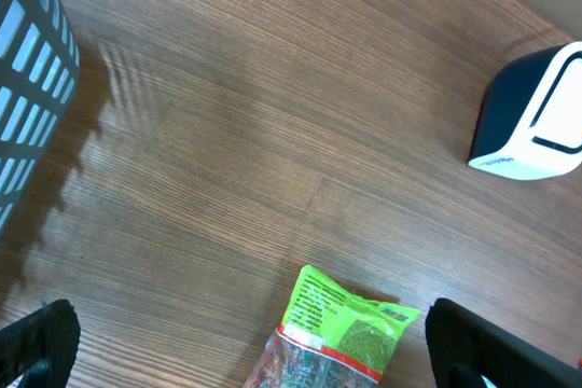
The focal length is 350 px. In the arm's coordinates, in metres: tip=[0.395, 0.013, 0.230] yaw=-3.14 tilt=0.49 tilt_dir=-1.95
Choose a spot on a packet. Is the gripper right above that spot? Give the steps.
Packet: at (331, 344)
Going straight down, the gripper lands at: (203, 229)
Offset right in the image ≈ 0.122 m
Offset up in the image ≈ -0.111 m
Image right, in the arm's axes = (cos(yaw), sin(yaw)) = (cos(-3.14), sin(-3.14)) = (-1.000, -0.002)
Image up, in the arm's axes = (-sin(yaw), cos(yaw)) = (0.002, -1.000)
Move = offset right × image right + offset up × image up = 0.122 × (-1.000, -0.002) + (-0.111) × (0.002, -1.000) = (-0.122, 0.111) m
Goal = tip + move = (0.395, 0.013) + (-0.122, 0.111) = (0.273, 0.124) m
Distance to move = √((-0.122)² + 0.111²) = 0.165 m
Lined up (within 0.02 m)? 0.165 ≥ 0.02, so no
